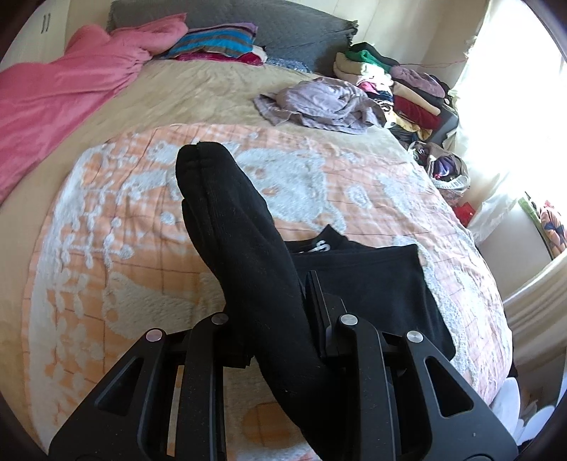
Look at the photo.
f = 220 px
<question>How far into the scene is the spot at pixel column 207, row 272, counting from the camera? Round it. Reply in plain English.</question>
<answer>The z-distance from the camera to the spot at pixel column 207, row 272 is 0.24 meters.</answer>
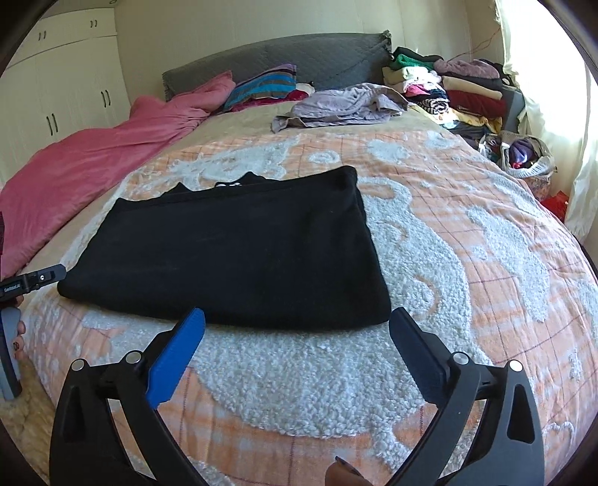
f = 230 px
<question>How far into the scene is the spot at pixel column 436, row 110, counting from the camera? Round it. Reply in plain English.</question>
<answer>The z-distance from the camera to the spot at pixel column 436, row 110 is 1.08 meters.</answer>
